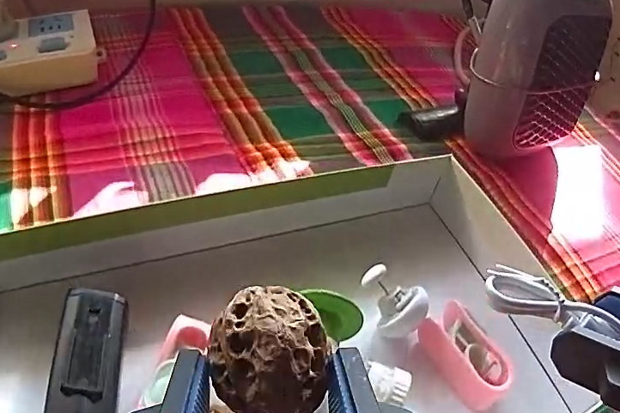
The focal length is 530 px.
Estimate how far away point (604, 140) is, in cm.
39.3
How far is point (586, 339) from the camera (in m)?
0.14
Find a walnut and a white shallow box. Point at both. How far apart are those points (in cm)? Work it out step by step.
Walnut: at (268, 345), depth ≈ 10.8 cm
White shallow box: at (421, 217), depth ≈ 27.4 cm
Gap across the image ≈ 8.8 cm
Depth gap = 27.4 - 10.8 = 16.6 cm
Straight-line distance = √(gap across the image² + depth gap²) = √(8.8² + 16.6²) = 18.8 cm
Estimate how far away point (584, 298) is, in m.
0.26
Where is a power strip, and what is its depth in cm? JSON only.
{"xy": [53, 51], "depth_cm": 31.0}
